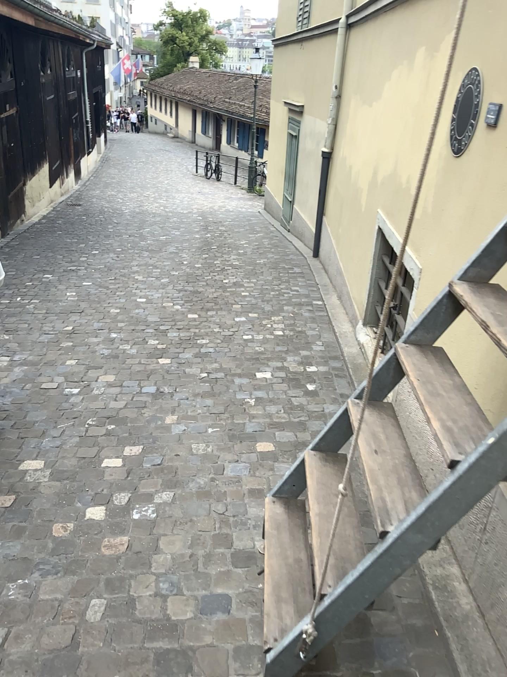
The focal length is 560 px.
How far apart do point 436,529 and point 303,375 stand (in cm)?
247

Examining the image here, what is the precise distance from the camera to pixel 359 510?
1448 mm

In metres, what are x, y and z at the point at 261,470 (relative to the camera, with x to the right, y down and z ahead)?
(0.04, 0.64, 2.56)

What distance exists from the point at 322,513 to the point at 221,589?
0.48 m

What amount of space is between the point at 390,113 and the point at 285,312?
182cm

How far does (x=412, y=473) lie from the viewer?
1.42 meters

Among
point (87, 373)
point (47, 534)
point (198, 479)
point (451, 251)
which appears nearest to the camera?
point (47, 534)

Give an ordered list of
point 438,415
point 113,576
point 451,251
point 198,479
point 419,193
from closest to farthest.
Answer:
1. point 438,415
2. point 113,576
3. point 451,251
4. point 198,479
5. point 419,193

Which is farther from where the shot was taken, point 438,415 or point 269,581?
point 269,581

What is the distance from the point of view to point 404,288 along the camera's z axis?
3.60 metres

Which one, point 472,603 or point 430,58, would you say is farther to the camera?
point 430,58

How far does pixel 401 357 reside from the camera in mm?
1535

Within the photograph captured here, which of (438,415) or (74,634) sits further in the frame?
(74,634)

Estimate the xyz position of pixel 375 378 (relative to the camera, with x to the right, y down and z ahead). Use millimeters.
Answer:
(386, 148, 1771)

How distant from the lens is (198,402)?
128 inches

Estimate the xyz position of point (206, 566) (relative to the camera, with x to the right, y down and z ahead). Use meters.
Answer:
(-0.16, 0.82, 1.96)

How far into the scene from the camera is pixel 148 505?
2.28m

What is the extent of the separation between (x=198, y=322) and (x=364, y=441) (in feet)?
10.5

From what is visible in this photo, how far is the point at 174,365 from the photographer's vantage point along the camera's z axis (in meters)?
3.78

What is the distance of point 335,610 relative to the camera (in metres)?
1.34

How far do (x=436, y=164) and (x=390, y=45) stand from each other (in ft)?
6.43

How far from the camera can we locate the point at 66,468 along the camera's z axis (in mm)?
2529

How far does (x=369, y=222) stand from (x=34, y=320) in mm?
2847
